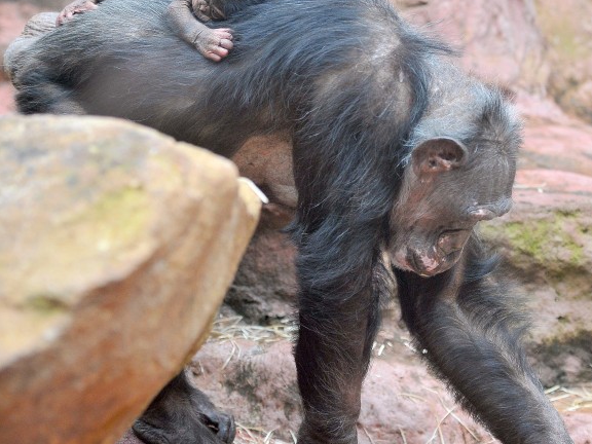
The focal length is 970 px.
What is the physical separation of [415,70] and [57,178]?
2179 mm

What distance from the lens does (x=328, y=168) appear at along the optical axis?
4.03 m

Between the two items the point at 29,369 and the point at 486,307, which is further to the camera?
the point at 486,307

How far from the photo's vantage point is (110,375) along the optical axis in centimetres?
226

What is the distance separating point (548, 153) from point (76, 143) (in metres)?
4.93

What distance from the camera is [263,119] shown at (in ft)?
14.0

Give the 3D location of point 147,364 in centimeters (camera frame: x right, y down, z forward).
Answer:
(-35, 34, 232)

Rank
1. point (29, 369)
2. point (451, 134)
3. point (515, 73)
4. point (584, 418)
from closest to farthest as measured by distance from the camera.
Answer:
point (29, 369) < point (451, 134) < point (584, 418) < point (515, 73)

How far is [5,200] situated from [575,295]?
4335 millimetres

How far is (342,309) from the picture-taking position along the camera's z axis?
13.4 ft

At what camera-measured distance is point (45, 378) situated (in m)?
2.12

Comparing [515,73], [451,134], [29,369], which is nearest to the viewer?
[29,369]

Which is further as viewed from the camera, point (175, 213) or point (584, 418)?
point (584, 418)

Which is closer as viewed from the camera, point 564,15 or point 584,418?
point 584,418

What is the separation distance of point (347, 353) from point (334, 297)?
28cm

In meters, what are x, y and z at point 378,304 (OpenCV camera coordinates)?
(0.37, 0.37, 4.33)

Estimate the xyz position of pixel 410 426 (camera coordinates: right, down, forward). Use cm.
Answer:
(62, 111, 528)

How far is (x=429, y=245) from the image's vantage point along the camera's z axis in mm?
4194

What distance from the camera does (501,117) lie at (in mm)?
4180

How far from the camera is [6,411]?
2110 mm

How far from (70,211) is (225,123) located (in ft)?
6.90

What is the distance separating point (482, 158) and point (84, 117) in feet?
6.87

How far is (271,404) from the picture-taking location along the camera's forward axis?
5.41m
